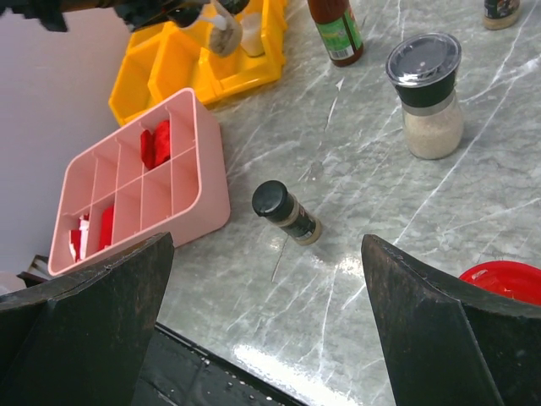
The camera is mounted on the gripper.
Which one is less deep in the scene, the green-labelled sauce bottle seen at (338, 32) or the pale grinder seen at (424, 96)? the pale grinder
Which is farther away in this picture, the small black-capped spice jar seen at (287, 214) or pixel (108, 145)? pixel (108, 145)
From the camera, how far is pixel (83, 381)? 8.4 cm
